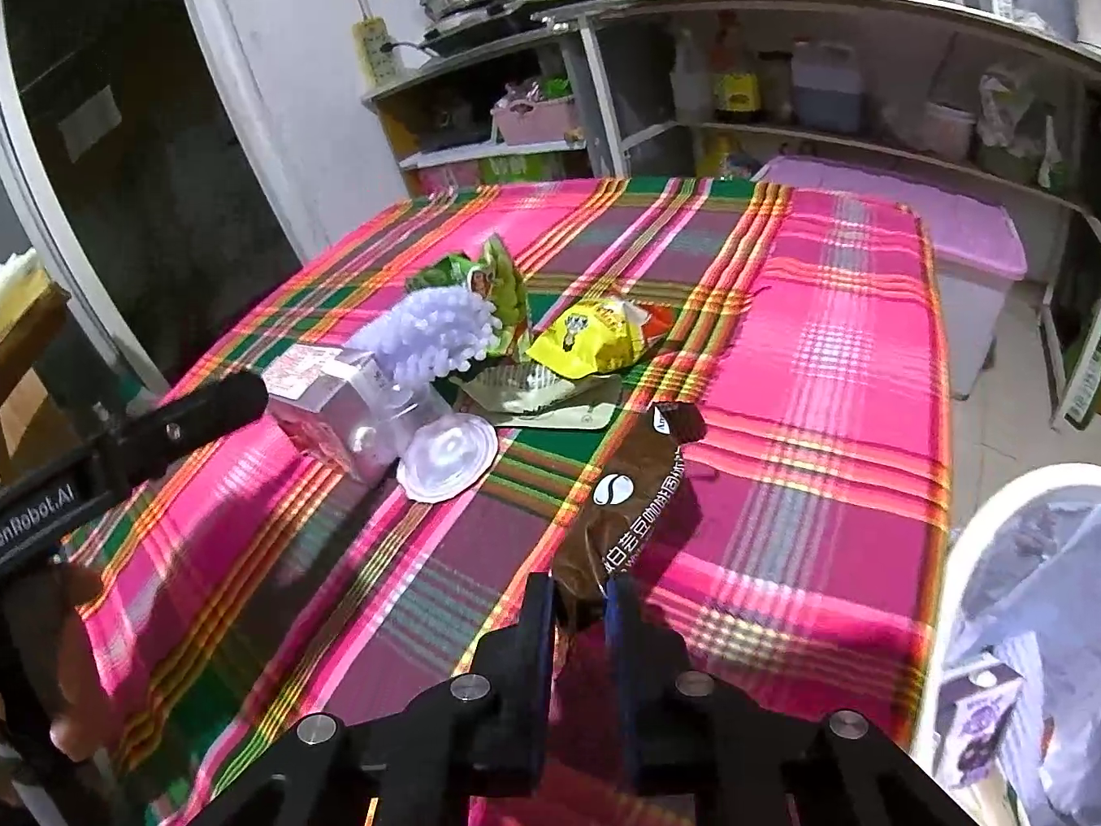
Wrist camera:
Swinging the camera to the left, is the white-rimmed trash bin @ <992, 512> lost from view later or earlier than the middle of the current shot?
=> earlier
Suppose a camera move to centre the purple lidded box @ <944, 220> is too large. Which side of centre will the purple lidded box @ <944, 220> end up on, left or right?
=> left
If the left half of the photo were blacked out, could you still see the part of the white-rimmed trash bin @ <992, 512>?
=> yes
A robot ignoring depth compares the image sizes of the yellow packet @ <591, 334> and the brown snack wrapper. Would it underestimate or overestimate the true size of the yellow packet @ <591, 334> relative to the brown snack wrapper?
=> underestimate
